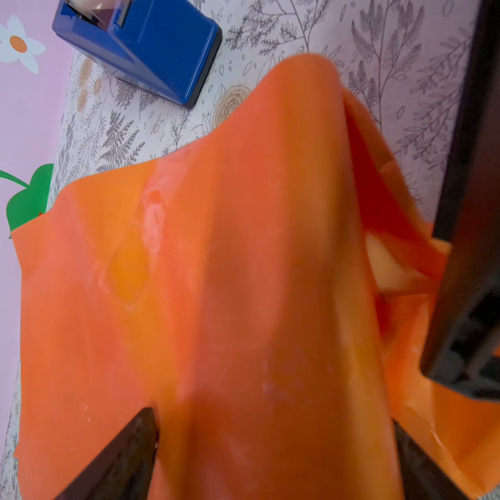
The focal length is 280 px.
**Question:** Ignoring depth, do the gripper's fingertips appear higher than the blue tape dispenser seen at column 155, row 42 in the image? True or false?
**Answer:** False.

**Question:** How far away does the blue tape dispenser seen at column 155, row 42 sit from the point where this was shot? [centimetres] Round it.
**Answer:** I'd estimate 19 cm.

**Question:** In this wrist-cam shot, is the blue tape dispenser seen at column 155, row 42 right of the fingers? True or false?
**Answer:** False

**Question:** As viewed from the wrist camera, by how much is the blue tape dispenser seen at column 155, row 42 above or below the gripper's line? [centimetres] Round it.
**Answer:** 12 cm up.

